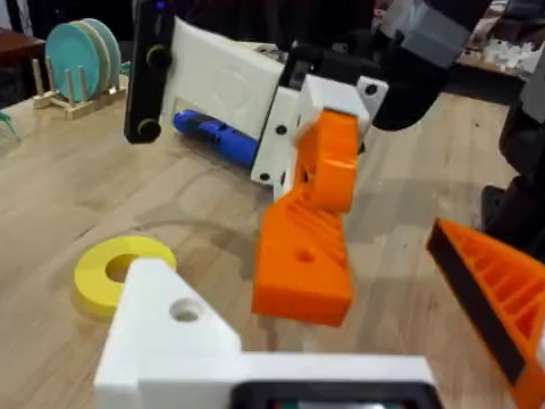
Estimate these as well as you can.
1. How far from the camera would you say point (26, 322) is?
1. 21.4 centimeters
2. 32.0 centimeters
2.
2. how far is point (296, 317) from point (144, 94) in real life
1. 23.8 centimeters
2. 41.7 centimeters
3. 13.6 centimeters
1.
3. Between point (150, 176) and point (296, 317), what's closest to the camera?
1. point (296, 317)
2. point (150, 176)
1.
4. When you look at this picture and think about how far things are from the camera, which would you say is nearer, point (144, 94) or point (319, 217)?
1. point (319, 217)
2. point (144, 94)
1.
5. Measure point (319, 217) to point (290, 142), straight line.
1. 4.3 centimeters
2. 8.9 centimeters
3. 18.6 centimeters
2.
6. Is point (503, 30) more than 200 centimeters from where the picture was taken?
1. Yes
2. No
2.
